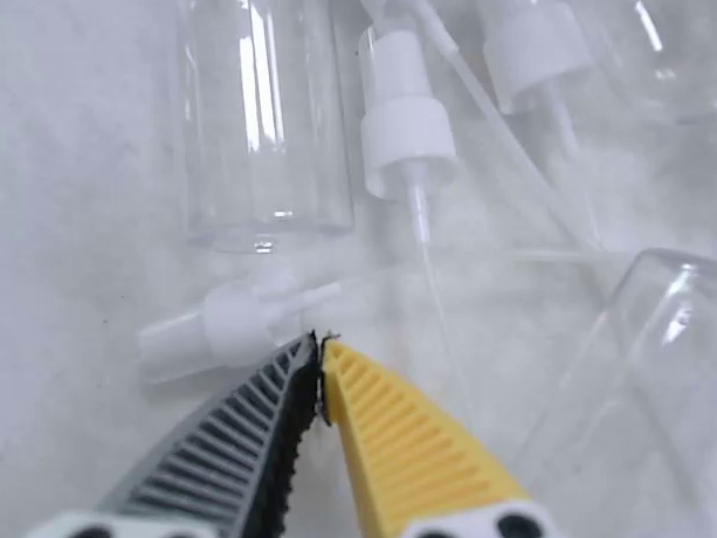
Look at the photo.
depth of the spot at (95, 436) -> 17 centimetres
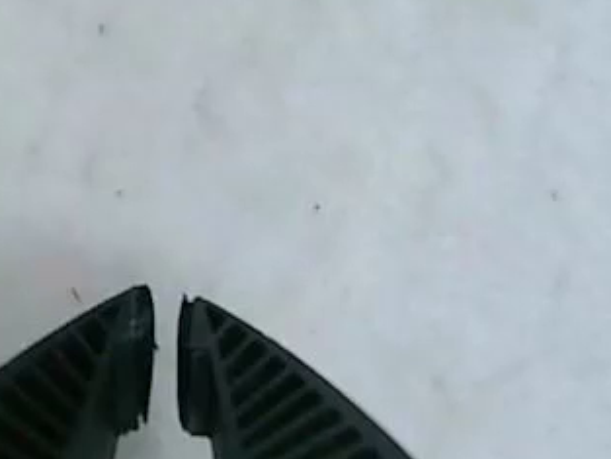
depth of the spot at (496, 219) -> 16 centimetres
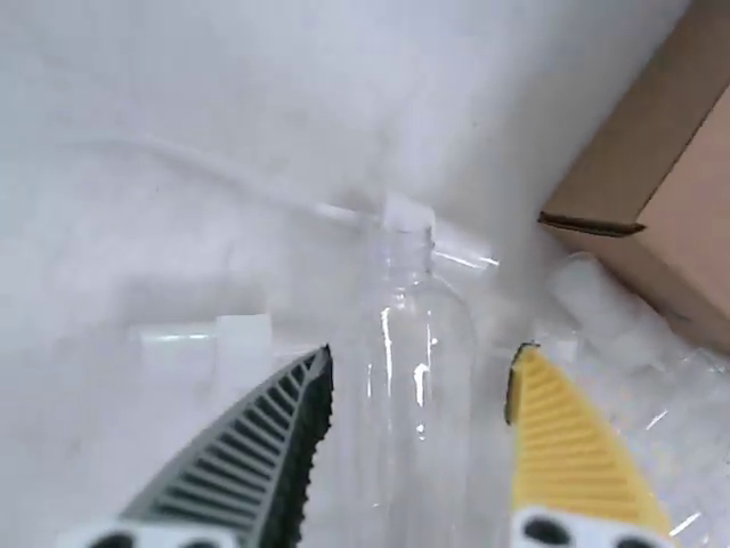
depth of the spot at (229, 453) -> 9 centimetres
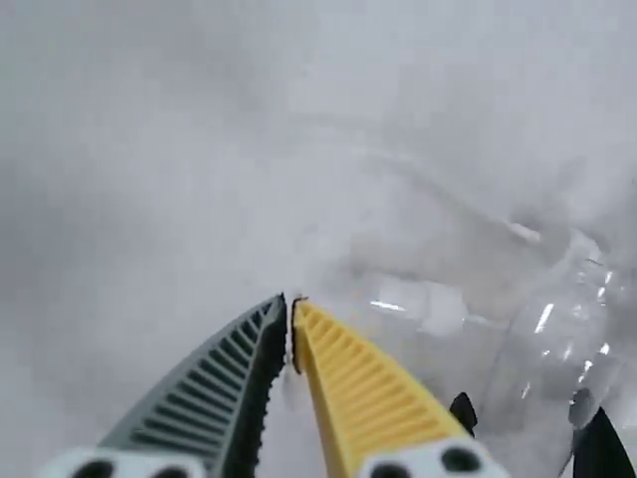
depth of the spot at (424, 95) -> 18 centimetres
